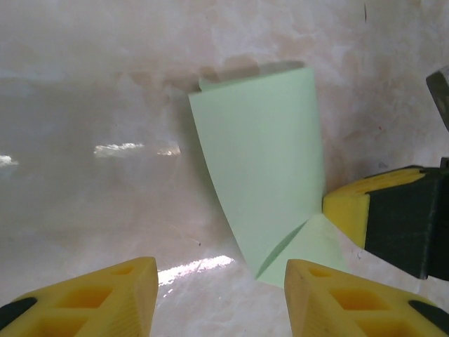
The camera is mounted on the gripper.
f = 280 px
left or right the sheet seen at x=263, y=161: Right
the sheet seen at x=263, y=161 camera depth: 6.7 inches
